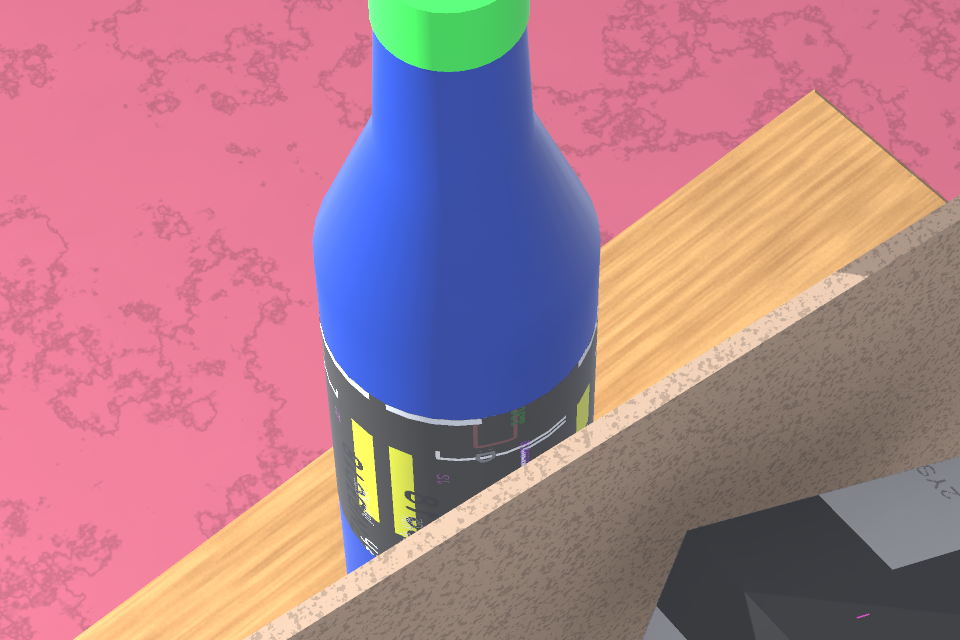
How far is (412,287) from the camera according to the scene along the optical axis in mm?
573

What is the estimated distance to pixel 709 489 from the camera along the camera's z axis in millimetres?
583

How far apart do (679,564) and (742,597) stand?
0.018 m

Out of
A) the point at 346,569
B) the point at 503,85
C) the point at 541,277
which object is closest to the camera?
the point at 503,85

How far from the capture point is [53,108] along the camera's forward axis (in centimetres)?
197.8

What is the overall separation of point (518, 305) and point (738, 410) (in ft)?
0.163

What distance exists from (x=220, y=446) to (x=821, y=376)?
1.277 metres

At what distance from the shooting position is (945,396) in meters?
0.627

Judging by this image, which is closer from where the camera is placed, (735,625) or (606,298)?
(735,625)

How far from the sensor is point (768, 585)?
1.784ft

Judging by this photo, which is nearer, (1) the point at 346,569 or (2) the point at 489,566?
(2) the point at 489,566

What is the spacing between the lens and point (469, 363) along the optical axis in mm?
584

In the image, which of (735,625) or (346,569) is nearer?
(735,625)

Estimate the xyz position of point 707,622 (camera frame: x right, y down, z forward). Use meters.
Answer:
(0.043, 0.058, 0.550)

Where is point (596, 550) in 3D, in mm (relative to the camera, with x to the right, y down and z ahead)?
(23, 46, 570)

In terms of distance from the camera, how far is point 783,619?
0.537 m

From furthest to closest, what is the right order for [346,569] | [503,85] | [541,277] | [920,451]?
[346,569] > [920,451] > [541,277] > [503,85]

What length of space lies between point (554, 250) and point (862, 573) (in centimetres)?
8.9

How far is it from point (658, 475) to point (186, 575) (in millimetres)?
188

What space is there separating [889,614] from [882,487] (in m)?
0.040

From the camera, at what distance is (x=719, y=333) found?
75.0 centimetres

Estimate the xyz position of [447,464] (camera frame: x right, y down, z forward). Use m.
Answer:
(-0.007, 0.031, 0.618)

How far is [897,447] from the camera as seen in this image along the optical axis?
631 millimetres
